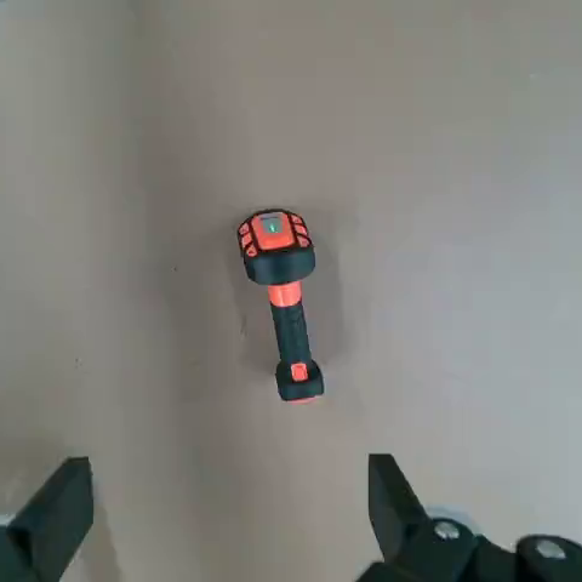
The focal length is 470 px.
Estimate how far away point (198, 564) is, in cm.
57.8
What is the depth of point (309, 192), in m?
0.510
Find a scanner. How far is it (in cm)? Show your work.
Pixel: (281, 297)
Opposite edges: (266, 210), (317, 396)
Size in the image = √((317 - 266)² + (396 - 210)²) = 193 px
Actual size ≈ 19.8 cm
Distance from the camera = focal length · actual size / size in the image = 470 · 19.8 / 193 = 48.2 cm
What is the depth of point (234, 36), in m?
0.484
